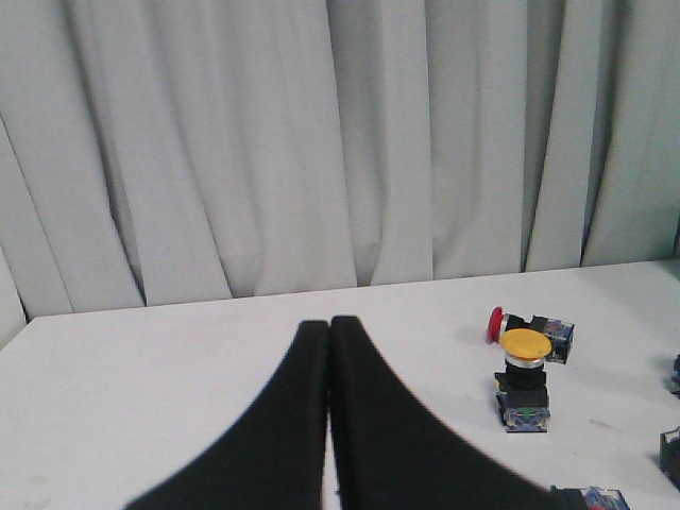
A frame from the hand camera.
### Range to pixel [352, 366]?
Approx. 94 millimeters.

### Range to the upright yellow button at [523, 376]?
Approx. 403 millimeters.

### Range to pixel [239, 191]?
Approx. 627 millimeters.

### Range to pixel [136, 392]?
Approx. 505 millimeters.

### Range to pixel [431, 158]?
Approx. 644 millimeters.

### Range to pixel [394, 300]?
Approx. 652 millimeters.

